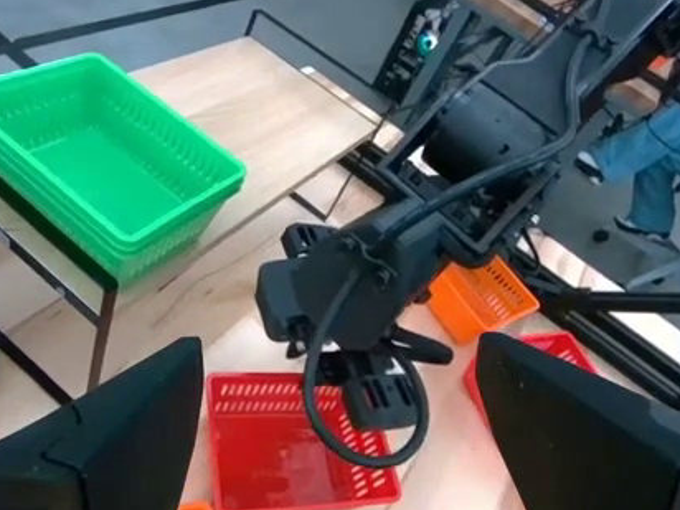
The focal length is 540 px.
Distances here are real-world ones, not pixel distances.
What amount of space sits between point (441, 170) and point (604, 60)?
0.118m

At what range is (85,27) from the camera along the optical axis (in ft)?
8.079

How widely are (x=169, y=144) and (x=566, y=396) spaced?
1.191 feet

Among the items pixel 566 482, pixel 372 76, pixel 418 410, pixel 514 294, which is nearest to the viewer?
pixel 566 482

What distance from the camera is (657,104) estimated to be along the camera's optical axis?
6.208 ft

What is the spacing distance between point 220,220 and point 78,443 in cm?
38.2

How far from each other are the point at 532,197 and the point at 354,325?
0.403 ft

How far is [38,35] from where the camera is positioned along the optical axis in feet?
7.476

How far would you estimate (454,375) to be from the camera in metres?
0.640

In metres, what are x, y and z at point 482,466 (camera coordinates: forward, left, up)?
(0.570, -0.148, -0.222)

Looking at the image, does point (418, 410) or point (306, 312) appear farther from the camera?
point (418, 410)

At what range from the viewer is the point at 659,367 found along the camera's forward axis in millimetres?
794

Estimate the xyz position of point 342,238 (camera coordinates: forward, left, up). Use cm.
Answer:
(29.2, 0.0, 0.9)

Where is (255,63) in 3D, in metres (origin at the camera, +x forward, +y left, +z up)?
(0.622, 0.101, 0.224)

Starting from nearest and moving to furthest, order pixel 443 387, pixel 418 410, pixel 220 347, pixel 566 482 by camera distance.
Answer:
pixel 566 482
pixel 418 410
pixel 220 347
pixel 443 387

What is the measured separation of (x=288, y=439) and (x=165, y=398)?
17.35 inches

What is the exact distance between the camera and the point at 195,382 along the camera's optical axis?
3.77 inches

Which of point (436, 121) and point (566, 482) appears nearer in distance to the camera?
point (566, 482)

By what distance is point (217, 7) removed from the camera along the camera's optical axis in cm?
313.6

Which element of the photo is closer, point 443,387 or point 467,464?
point 467,464

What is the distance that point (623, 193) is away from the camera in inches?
132.72

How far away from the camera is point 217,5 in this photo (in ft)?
10.346

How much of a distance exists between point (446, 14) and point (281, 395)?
2309 millimetres
